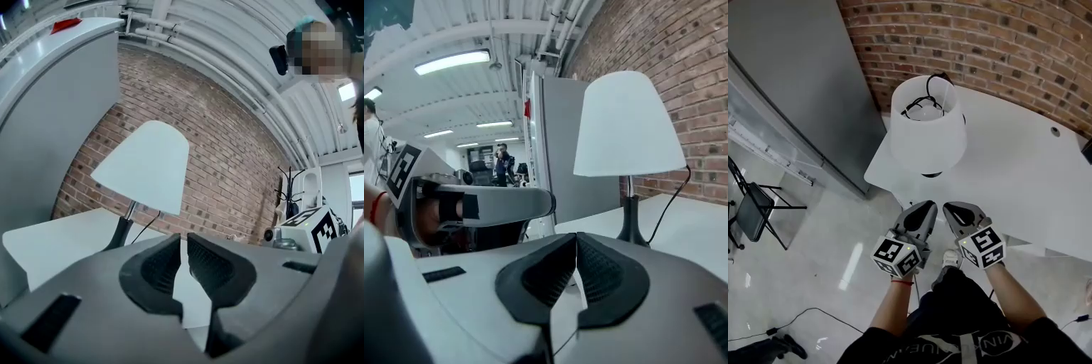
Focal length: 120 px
I want to know how far point x=640, y=226 is from the camera. Round it.
Depth: 32 cm.
I'd like the distance from the camera to point x=623, y=163. Round it.
It's roughly 14 cm from the lens.
I need to know: is point x=626, y=92 over 30 cm from the camera?
no
Checking: how far is point x=540, y=57 from my camera right now? Round it.
It's about 143 cm away.
How much distance separates the camera from point x=562, y=88? Round it.
Around 65 cm.
